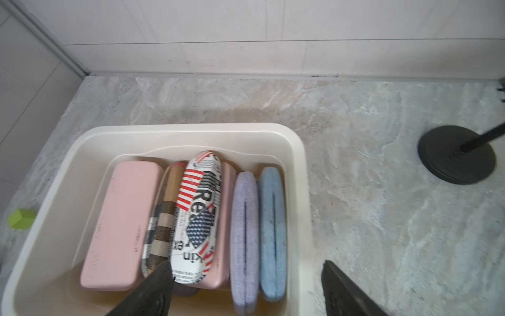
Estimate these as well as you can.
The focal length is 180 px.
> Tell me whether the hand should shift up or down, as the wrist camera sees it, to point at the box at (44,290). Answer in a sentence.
That's a move down.
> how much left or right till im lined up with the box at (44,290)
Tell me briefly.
Just about 0.242m left.
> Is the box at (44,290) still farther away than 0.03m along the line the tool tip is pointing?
Yes.
